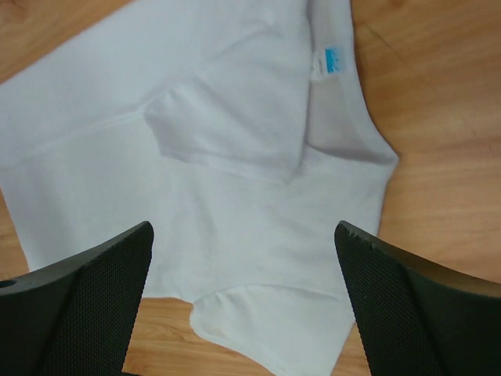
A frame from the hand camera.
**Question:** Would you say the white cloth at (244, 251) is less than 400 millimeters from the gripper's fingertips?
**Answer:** yes

